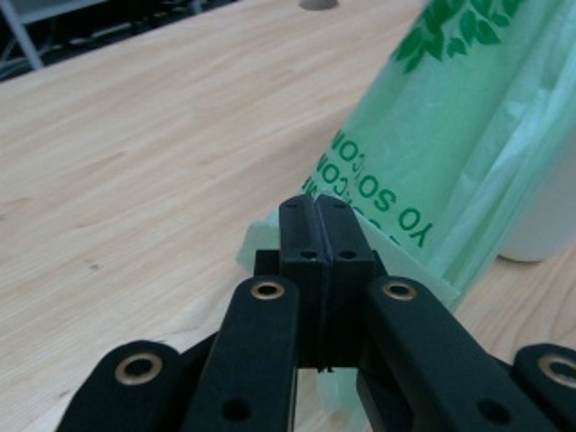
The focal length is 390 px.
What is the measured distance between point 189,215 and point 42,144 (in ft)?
0.51

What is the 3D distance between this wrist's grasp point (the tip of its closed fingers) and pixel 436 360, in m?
0.06

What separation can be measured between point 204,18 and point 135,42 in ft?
0.30

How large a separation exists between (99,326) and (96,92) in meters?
0.25

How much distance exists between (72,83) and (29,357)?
28.2 centimetres

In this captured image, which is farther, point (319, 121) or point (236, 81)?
point (236, 81)

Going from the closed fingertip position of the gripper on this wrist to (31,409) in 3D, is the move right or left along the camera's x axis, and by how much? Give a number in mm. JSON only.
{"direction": "left", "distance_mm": 119}

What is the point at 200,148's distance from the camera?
29.0cm

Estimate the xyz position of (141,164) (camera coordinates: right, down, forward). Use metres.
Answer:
(-0.107, -0.037, 0.280)

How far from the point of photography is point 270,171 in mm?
269

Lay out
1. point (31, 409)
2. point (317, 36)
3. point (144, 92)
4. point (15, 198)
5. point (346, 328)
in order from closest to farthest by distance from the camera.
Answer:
point (346, 328), point (31, 409), point (15, 198), point (144, 92), point (317, 36)

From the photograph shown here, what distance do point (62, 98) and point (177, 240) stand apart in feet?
0.73

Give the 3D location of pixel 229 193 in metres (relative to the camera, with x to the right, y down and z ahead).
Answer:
(-0.039, -0.015, 0.256)

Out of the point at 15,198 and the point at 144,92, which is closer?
the point at 15,198

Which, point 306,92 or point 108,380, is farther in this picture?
point 306,92

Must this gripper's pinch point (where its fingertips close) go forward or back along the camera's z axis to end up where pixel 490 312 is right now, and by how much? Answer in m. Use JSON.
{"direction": "forward", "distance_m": 0.082}

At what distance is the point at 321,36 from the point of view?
418mm

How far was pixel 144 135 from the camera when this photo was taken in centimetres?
30.4

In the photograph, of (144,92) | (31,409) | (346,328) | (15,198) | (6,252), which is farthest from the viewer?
(144,92)

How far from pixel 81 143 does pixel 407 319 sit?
0.31 metres

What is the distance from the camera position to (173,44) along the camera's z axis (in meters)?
0.42

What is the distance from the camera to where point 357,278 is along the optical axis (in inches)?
3.14

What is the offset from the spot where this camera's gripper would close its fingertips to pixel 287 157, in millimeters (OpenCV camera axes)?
(-7, -49, 167)

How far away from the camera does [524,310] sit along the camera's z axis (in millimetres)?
195

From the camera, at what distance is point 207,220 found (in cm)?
24.0

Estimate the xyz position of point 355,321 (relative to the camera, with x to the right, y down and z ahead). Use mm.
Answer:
(14, 22, 81)

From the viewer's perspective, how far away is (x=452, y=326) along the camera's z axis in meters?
0.06
